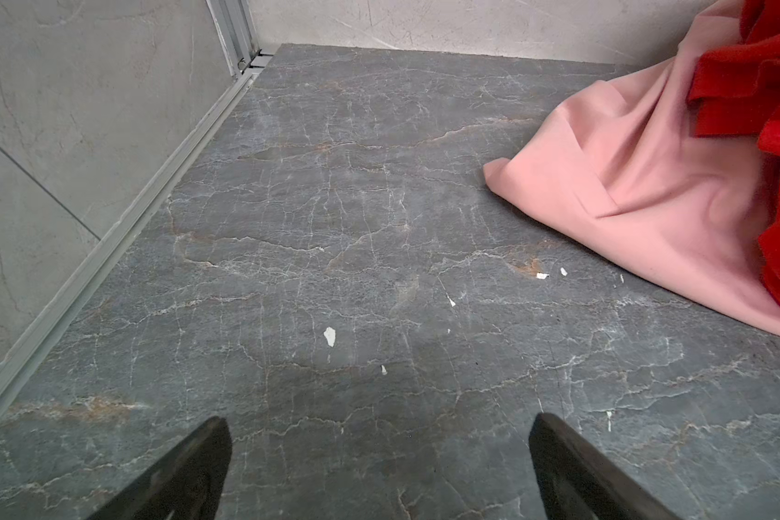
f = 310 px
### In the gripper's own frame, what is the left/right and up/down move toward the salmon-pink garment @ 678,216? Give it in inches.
right: 6.7 in; up: 1.3 in

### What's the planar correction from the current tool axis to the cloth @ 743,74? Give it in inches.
right: 8.2 in; up: 3.9 in

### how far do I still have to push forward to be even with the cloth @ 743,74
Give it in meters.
0.138 m

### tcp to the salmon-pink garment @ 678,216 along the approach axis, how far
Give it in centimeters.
10.4 cm

